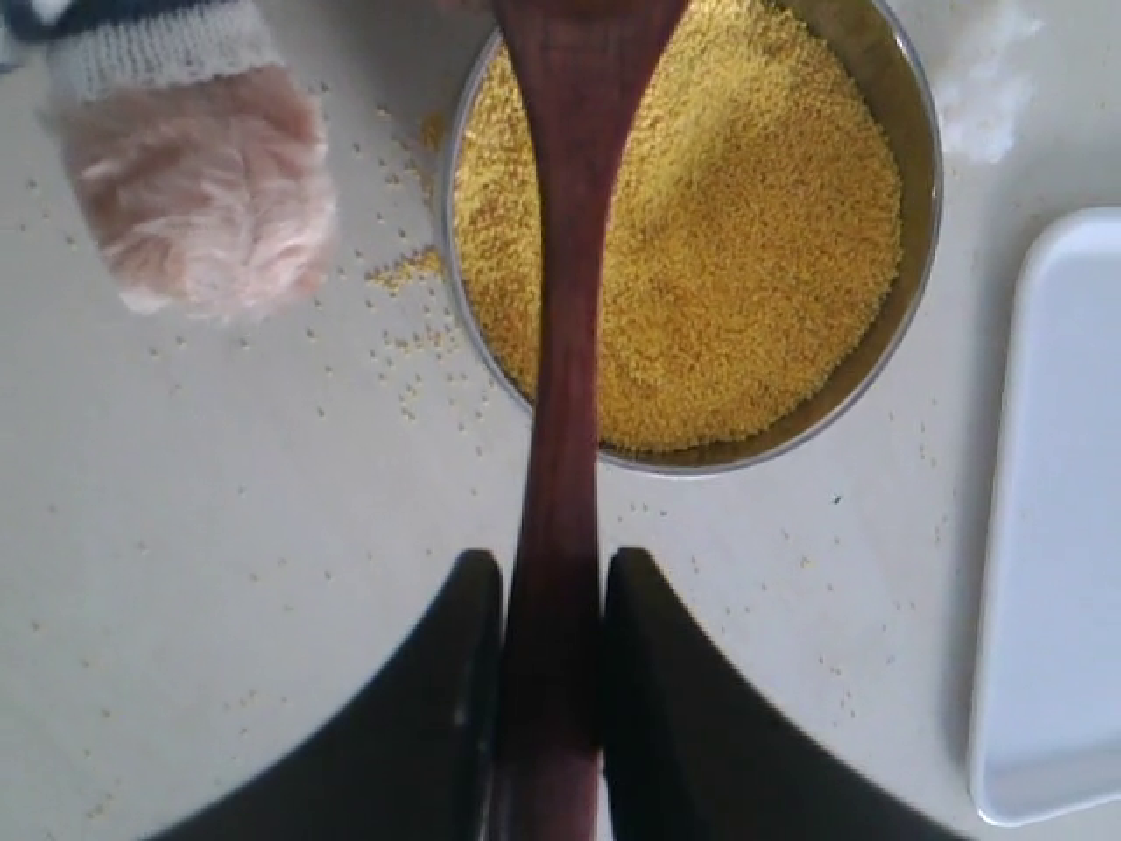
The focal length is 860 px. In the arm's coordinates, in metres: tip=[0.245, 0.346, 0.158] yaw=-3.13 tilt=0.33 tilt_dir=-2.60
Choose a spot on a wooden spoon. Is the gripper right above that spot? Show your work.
Wooden spoon: pixel (585, 56)
Spot straight below the gripper: (400, 386)
Error right in the picture ~ 0.003 m
Error up in the picture ~ 0.074 m
Picture right, in the arm's axes = (cos(yaw), sin(yaw)) = (cos(-3.13), sin(-3.13)) = (-1.000, -0.012)
Picture up, in the arm's axes = (-sin(yaw), cos(yaw)) = (0.012, -1.000)
Move = error right * picture right + error up * picture up = 0.003 * (-1.000, -0.012) + 0.074 * (0.012, -1.000) = (-0.002, -0.074) m
Goal = tip + move = (0.245, 0.346) + (-0.002, -0.074) = (0.243, 0.272) m
Length of the move = sqrt((-0.002)**2 + (-0.074)**2) = 0.074 m
Lined up (within 0.02 m)? 0.074 >= 0.02, so no
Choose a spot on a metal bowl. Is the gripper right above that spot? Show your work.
Metal bowl: pixel (862, 30)
Spot straight below the gripper: (400, 386)
Error right in the picture ~ 0.117 m
Error up in the picture ~ 0.105 m
Picture right, in the arm's axes = (cos(yaw), sin(yaw)) = (cos(-3.13), sin(-3.13)) = (-1.000, -0.012)
Picture up, in the arm's axes = (-sin(yaw), cos(yaw)) = (0.012, -1.000)
Move = error right * picture right + error up * picture up = 0.117 * (-1.000, -0.012) + 0.105 * (0.012, -1.000) = (-0.116, -0.106) m
Goal = tip + move = (0.245, 0.346) + (-0.116, -0.106) = (0.129, 0.240) m
Length of the move = sqrt((-0.116)**2 + (-0.106)**2) = 0.157 m
Lined up (within 0.02 m)? 0.157 >= 0.02, so no
